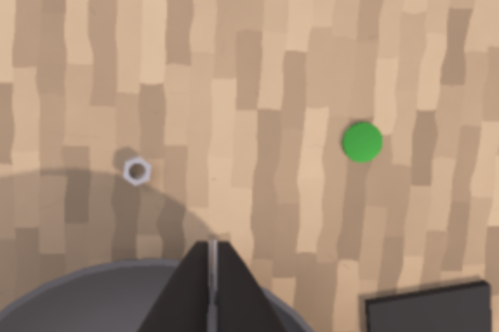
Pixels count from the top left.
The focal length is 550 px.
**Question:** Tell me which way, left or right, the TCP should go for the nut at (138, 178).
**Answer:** Left.

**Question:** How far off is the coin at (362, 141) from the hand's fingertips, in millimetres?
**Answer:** 139 mm.

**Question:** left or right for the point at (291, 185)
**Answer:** Right.

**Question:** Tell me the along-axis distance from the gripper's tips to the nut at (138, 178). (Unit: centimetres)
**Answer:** 9.9 cm.

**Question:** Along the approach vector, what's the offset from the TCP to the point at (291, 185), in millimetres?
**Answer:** 111 mm.

